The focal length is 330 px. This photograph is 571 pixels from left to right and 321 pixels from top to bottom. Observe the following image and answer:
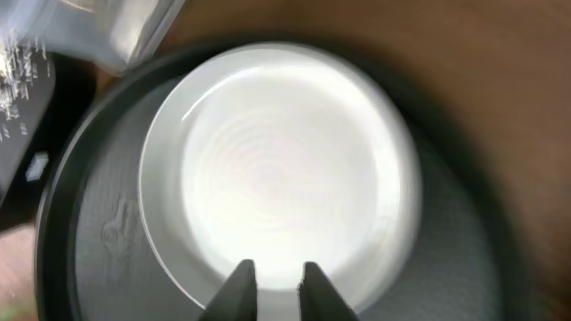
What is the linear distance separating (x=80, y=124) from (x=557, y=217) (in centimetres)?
33.0

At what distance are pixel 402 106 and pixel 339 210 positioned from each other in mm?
76

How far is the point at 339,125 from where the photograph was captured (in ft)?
0.686

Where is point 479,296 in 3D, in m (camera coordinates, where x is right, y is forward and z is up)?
(0.115, 0.195, -0.081)

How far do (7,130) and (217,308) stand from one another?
34.7cm

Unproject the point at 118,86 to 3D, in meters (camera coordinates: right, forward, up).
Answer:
(-0.128, 0.244, 0.057)

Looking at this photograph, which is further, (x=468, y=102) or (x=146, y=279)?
(x=146, y=279)

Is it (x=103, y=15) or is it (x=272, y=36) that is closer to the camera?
(x=272, y=36)

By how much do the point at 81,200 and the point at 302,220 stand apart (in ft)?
0.641

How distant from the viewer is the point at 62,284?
0.904ft

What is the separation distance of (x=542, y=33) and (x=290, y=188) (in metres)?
0.173

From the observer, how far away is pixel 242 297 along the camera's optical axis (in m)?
0.071

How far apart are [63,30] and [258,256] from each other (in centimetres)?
23.5

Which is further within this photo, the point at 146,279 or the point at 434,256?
the point at 146,279

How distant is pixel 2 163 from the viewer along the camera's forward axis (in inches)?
11.85

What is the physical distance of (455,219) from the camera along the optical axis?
197 mm

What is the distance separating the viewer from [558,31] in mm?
185

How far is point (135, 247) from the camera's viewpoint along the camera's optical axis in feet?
0.853

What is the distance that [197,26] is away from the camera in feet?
0.797

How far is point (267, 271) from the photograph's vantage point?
22.8cm

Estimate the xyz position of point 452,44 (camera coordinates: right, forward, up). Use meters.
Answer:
(0.102, 0.199, 0.071)
